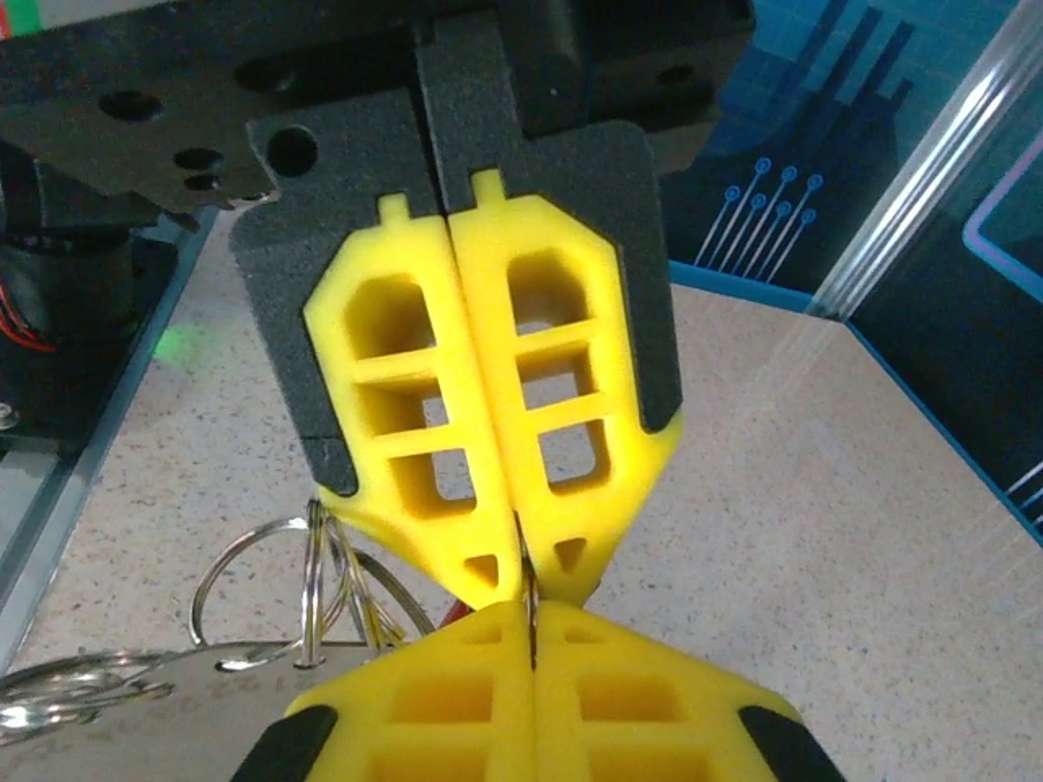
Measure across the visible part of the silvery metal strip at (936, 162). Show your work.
Real size ≈ 5.6 cm
Edge pixels: (916, 147), (957, 177)
Size in pixels = √((957 - 916)² + (177 - 147)²) = 51 px
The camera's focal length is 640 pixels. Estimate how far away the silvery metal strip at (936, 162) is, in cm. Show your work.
Distance from the camera = focal length × real size / size in pixels = 640 × 5.6 / 51 = 70.3 cm
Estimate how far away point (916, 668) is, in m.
0.39
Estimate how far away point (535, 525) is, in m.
0.09
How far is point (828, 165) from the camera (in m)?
0.73
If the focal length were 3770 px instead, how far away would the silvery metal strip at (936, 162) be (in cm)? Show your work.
Distance from the camera = focal length × real size / size in pixels = 3770 × 5.6 / 51 = 414.0 cm
